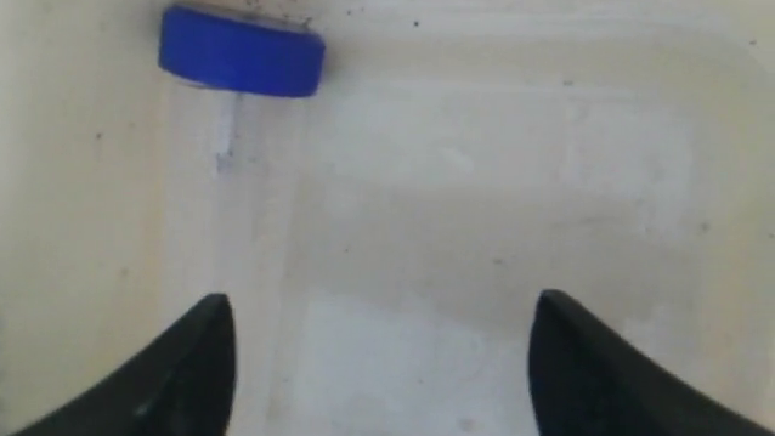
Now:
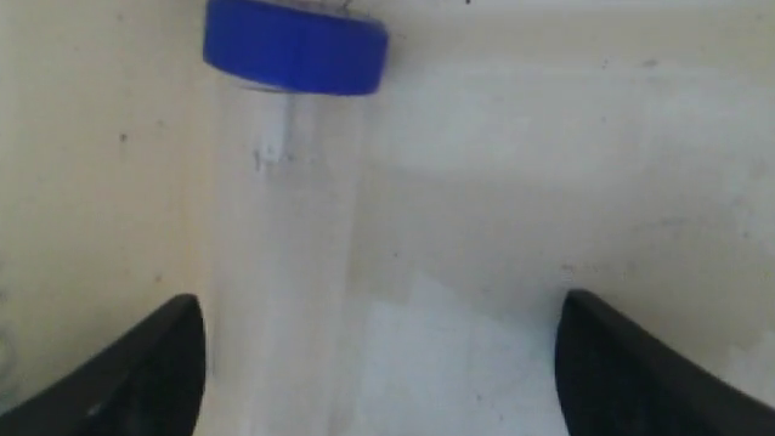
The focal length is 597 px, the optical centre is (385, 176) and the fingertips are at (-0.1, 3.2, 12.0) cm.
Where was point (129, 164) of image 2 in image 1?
[104, 163]
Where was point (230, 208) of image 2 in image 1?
[183, 204]
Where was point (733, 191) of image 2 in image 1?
[638, 194]
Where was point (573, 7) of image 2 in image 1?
[504, 32]
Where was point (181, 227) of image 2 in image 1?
[146, 223]
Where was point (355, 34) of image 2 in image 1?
[294, 45]
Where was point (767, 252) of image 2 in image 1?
[666, 243]
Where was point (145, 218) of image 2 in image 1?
[116, 213]
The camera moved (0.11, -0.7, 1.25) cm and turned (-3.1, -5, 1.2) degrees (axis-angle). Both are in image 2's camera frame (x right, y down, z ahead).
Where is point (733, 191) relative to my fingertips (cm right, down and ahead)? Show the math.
Same point in image 1: (638, 194)
Lens distortion: small
Corrected for the turn = (638, 194) rotated by (3.1, 5, -1.2) degrees = (702, 156)
Parallax in y = 156 - 191 = -35 px
Pixels from centre = 156 - 176 = -20 px
Depth = (focal length · move down - pixels from centre · move ahead) / parallax = (597 · (-0.7) - (-20) · 1.25) / (-35) = (-417.9 - (-25)) / (-35) = -392.9 / (-35) = 11.2 cm
Right of the camera = (x - centre x) · depth / focal length = (733 - 385) · 11.2 / 597 = 6.5 cm
Down from the camera = (y - centre y) · depth / focal length = (191 - 176) · 11.2 / 597 = 0.3 cm
From the fingertips = (right, down, depth) - fingertips = (6.5, 0.3, 11.2) - (-0.1, 3.2, 12.0) = (6.6, -2.9, -0.8) cm
Between the fingers? no
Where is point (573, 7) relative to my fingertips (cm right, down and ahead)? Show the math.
Same point in image 1: (504, 32)
Lens distortion: small, but the shift is too small to rely on once the turn is undone
Estimated depth ≈ 11.2 cm
Right of the camera = (x - centre x) · depth / focal length = (573 - 385) · 11.2 / 597 = 3.5 cm
Down from the camera = (y - centre y) · depth / focal length = (7 - 176) · 11.2 / 597 = -3.2 cm
From the fingertips = (right, down, depth) - fingertips = (3.5, -3.2, 11.2) - (-0.1, 3.2, 12.0) = (3.6, -6.4, -0.8) cm
Between the fingers? no
